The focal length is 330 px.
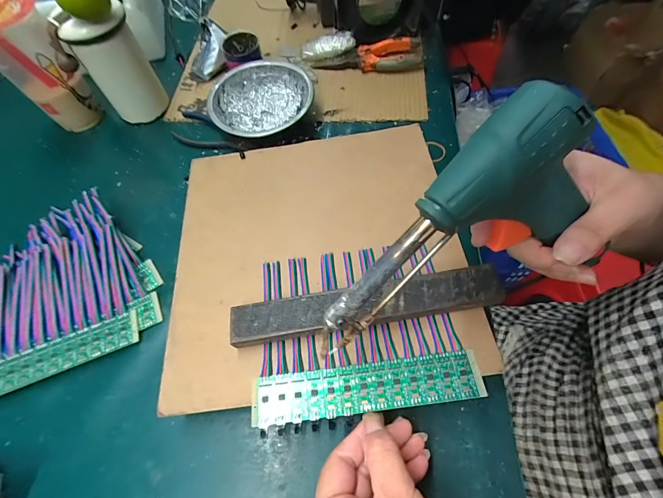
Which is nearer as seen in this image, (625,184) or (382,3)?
(625,184)

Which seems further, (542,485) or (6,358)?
(6,358)

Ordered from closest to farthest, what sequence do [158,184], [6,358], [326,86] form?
[6,358]
[158,184]
[326,86]

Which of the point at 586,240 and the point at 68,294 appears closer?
the point at 586,240

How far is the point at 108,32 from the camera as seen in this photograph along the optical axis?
1.144 feet

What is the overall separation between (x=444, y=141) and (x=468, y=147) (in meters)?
0.24

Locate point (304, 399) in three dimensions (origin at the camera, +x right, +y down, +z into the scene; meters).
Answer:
(-0.019, 0.108, 0.234)

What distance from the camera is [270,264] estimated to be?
291 mm

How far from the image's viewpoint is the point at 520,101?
0.540ft

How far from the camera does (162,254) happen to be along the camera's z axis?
34.6 centimetres

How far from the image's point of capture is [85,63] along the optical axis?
1.216 ft

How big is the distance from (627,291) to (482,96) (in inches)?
20.68

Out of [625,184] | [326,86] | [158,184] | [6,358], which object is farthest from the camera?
[326,86]

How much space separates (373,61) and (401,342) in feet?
1.28

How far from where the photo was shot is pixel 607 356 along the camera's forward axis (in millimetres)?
228

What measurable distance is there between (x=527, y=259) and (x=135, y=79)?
1.525ft

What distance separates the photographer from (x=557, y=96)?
156 millimetres

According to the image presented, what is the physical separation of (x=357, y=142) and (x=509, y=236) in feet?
0.66

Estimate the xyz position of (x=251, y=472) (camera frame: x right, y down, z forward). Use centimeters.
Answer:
(-6.1, 17.0, 24.6)

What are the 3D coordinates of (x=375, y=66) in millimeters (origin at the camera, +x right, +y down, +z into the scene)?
(62, -255, 456)

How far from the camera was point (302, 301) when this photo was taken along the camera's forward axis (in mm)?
255

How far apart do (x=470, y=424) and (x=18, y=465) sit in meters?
0.36

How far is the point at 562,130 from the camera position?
0.516ft
